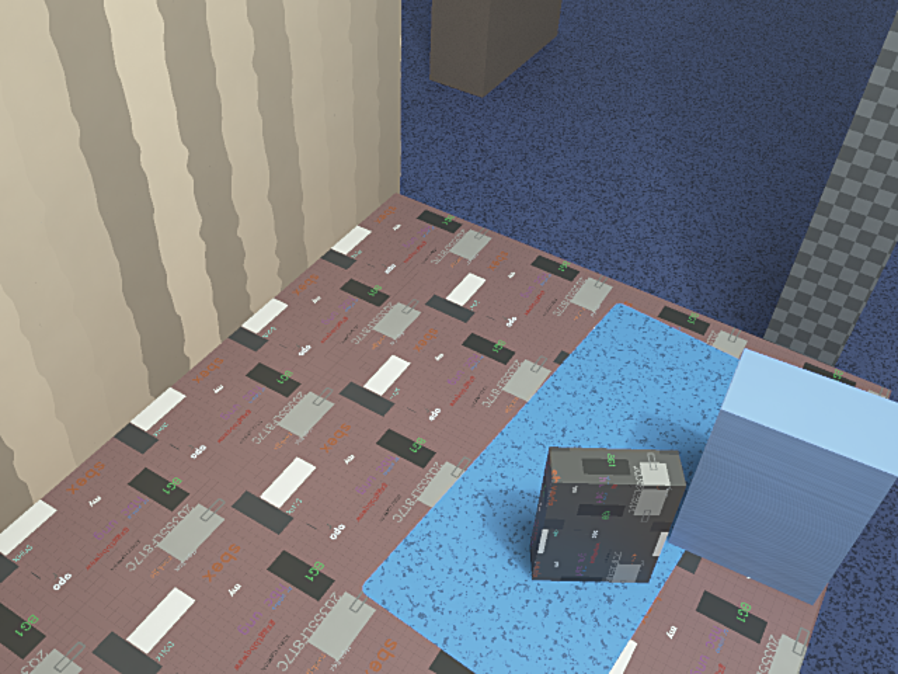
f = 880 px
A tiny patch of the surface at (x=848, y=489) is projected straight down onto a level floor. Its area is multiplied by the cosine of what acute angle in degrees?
90°
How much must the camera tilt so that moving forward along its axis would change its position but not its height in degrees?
44°
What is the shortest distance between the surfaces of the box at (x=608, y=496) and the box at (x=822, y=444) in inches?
1.1 inches
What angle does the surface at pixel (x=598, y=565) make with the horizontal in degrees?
90°
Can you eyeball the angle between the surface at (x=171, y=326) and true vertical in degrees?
0°
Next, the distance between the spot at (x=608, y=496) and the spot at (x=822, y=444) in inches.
7.2 inches
